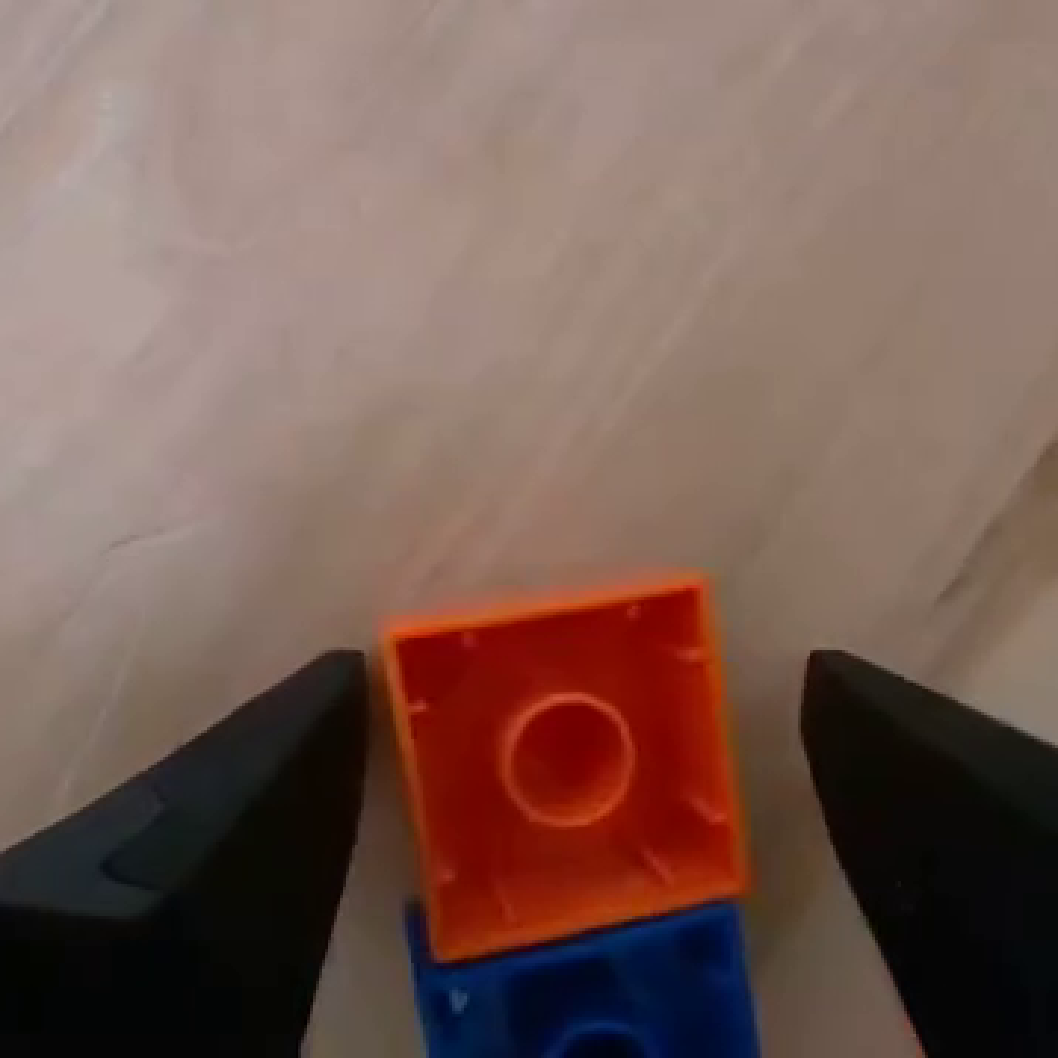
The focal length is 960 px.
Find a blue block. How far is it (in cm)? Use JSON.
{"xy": [583, 985], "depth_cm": 9.5}
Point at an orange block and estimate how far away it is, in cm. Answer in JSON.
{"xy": [565, 766], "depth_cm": 10.0}
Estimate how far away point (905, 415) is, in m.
0.121
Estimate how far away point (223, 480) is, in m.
0.107
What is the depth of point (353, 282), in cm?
10.9
